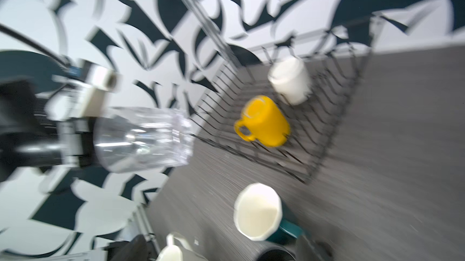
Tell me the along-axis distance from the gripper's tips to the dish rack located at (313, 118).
roughly 14.4 inches
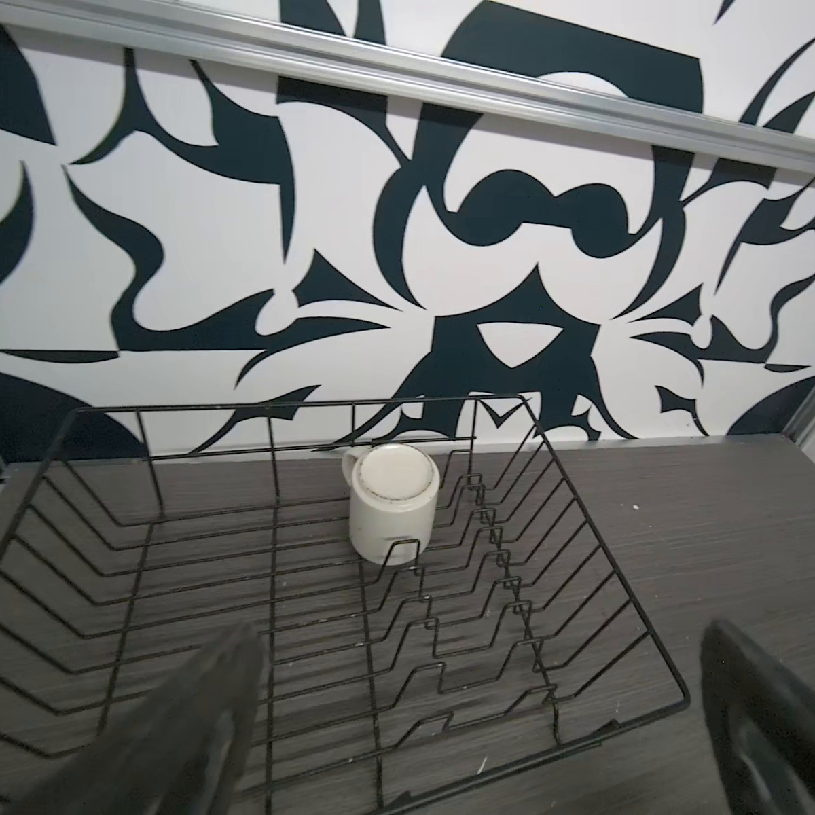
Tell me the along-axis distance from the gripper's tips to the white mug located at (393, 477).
roughly 11.5 inches
